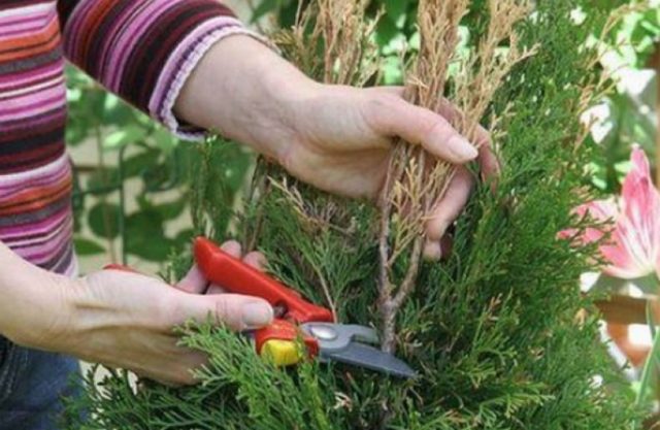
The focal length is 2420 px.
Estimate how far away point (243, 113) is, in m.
1.591
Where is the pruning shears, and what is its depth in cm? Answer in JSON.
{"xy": [294, 318], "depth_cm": 143.6}
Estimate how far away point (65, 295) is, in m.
1.408
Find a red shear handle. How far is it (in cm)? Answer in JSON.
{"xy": [254, 283], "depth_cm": 146.1}
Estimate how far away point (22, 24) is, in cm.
153.6
